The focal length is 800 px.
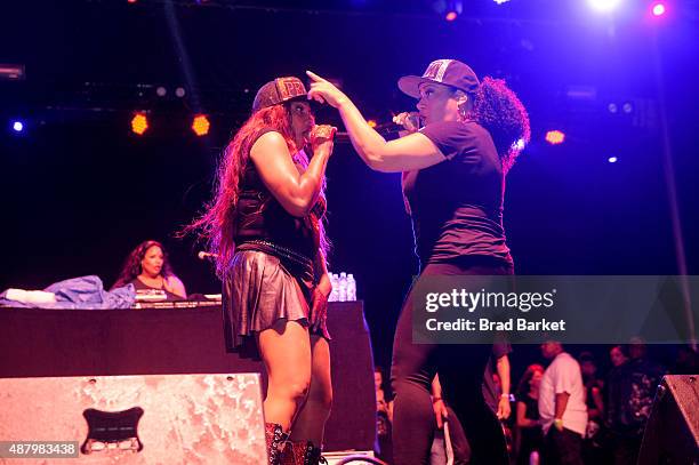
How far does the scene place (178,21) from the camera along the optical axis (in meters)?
8.74

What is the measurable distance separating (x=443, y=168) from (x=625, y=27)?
7.05 meters

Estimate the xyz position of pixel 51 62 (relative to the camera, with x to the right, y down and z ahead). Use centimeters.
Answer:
(-325, -186, 876)

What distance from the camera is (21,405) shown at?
213 cm

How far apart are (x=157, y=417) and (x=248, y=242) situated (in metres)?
1.12

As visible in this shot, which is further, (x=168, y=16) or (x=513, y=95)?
(x=168, y=16)

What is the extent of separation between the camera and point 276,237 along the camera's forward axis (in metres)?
3.15

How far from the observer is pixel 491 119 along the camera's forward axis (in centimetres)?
337

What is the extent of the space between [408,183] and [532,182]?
8259 millimetres

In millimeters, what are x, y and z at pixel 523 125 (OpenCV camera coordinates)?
(745, -459, 3434)

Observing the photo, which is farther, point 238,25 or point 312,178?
point 238,25

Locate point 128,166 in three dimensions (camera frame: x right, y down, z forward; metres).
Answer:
(-2.79, -0.84, 10.12)

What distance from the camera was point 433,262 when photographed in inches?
122

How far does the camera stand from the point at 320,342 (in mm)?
3258

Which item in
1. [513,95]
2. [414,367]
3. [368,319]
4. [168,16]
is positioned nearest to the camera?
[414,367]

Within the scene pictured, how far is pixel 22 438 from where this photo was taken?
82.2 inches

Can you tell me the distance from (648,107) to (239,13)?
515 cm

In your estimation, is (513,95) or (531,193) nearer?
(513,95)

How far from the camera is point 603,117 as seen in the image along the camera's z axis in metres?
9.86

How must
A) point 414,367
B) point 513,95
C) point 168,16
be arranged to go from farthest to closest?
point 168,16 → point 513,95 → point 414,367

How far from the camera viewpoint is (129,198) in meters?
10.2

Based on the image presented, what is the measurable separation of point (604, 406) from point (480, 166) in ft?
23.6

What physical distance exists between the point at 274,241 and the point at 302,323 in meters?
0.35
